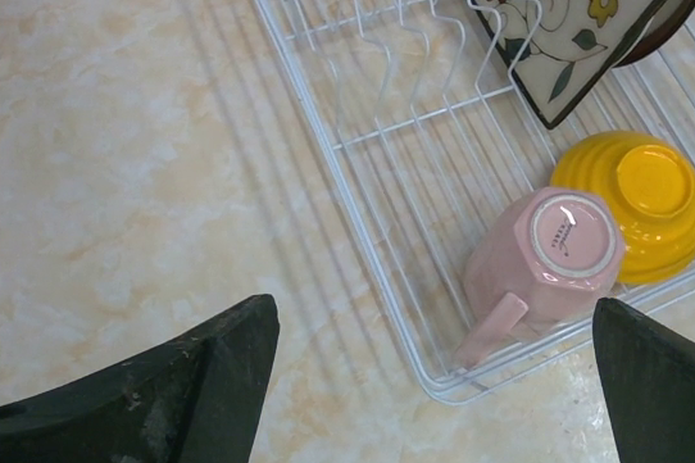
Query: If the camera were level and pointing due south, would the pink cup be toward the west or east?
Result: West.
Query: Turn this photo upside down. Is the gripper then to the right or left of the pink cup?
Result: Right.
